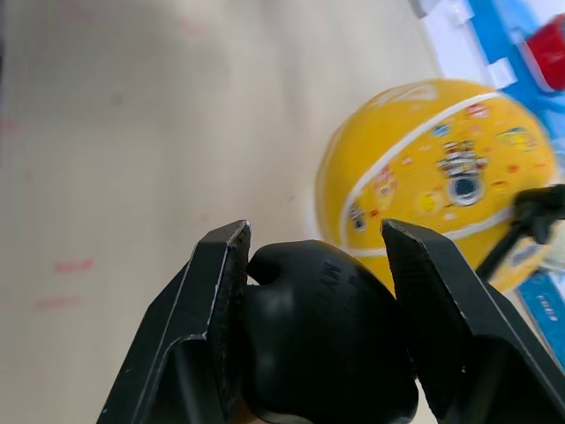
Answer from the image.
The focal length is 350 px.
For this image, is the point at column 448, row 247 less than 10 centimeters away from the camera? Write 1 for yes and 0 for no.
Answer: 1
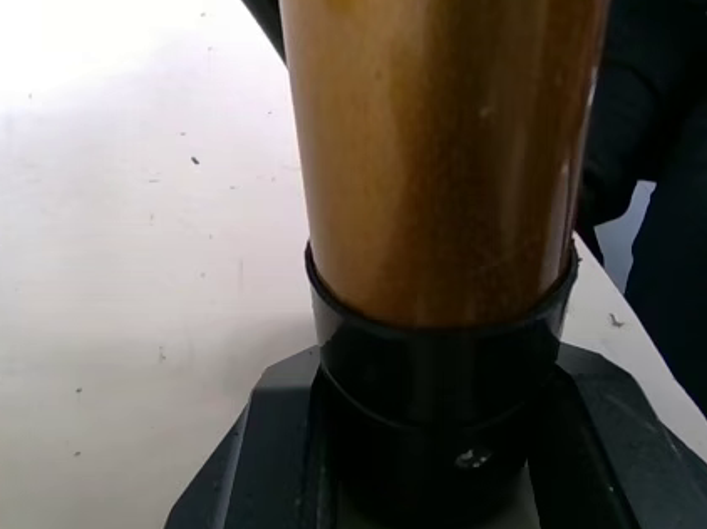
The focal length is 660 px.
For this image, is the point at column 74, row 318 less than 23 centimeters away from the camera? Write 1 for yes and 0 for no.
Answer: 1
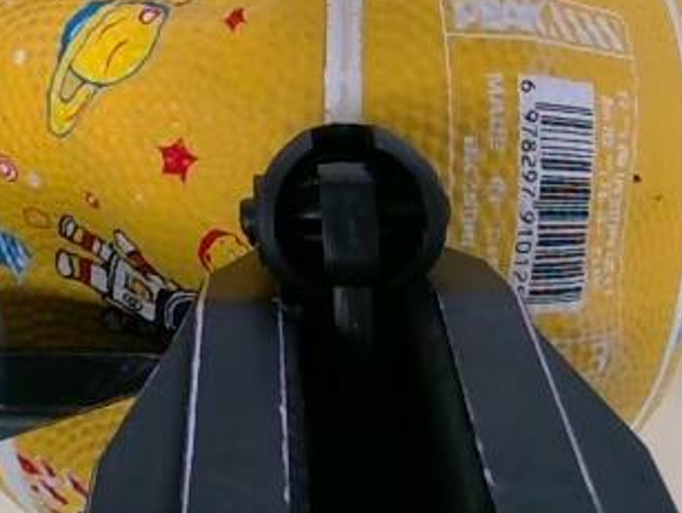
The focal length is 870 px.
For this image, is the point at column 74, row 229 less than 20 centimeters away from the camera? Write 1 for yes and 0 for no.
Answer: 1
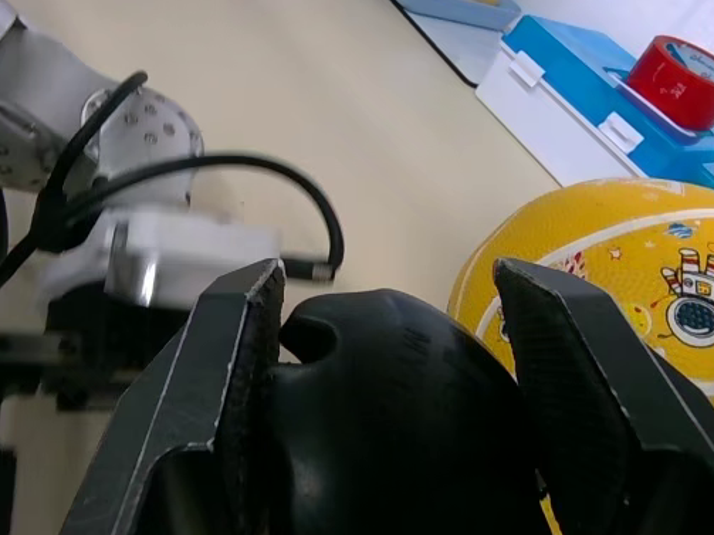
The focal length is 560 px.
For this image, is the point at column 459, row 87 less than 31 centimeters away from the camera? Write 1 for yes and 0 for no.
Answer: 0
